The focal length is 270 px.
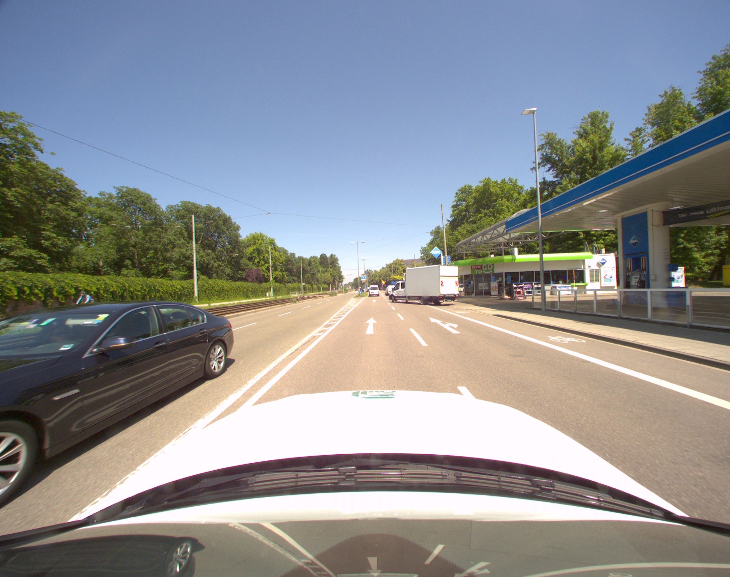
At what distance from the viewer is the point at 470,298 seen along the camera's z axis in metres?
27.7

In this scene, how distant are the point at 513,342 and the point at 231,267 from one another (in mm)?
61071

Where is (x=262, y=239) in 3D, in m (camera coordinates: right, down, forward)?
(-25.51, -11.07, 64.49)

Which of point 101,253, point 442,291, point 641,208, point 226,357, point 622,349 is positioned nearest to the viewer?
point 226,357

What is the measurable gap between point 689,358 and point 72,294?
100ft

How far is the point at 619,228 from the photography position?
1384 cm

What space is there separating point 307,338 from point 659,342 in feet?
29.7

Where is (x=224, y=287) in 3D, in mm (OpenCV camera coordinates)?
(-20612, 124, 38640)

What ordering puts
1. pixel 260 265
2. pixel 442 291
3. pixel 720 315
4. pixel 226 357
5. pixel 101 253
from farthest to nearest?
pixel 260 265
pixel 101 253
pixel 442 291
pixel 720 315
pixel 226 357

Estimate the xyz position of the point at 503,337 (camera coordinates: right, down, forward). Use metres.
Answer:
(3.93, 1.48, 8.02)

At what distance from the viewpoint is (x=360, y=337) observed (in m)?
8.38

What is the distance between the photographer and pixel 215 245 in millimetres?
48765

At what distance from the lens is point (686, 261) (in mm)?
25991

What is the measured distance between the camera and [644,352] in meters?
6.02

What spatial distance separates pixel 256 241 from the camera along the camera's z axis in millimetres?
62211

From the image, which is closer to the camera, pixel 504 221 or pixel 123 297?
pixel 504 221

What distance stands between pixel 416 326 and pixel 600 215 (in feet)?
38.9

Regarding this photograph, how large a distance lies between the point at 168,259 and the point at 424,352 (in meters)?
39.2

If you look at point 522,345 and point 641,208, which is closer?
point 522,345

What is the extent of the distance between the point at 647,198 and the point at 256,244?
206 feet

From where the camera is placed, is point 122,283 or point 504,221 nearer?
point 504,221

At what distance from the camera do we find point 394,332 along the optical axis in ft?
30.4

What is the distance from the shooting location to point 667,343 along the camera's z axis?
6.30 m
